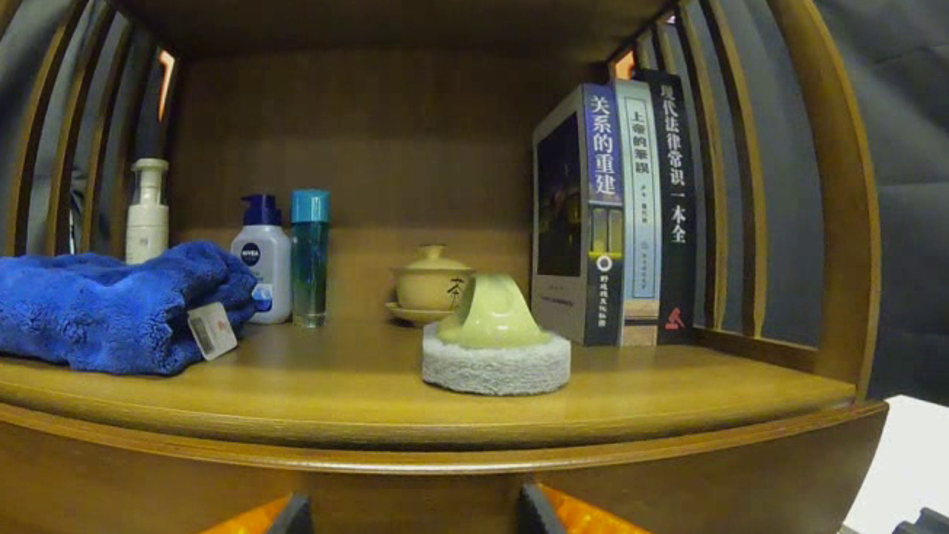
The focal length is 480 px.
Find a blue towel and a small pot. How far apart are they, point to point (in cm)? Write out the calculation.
Blue towel: pixel (82, 310), depth: about 21.0 cm
Small pot: pixel (437, 278), depth: about 44.7 cm
Offset in the image plane: about 20.1 cm
Depth offset = 44.7 - 21.0 = 23.7 cm
Distance = sqrt(offset in the image plane^2 + depth offset^2) = sqrt(20.1^2 + 23.7^2) = 31.1 cm
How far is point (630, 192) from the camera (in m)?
0.344
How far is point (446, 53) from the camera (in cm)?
51.0
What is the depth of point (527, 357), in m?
0.219
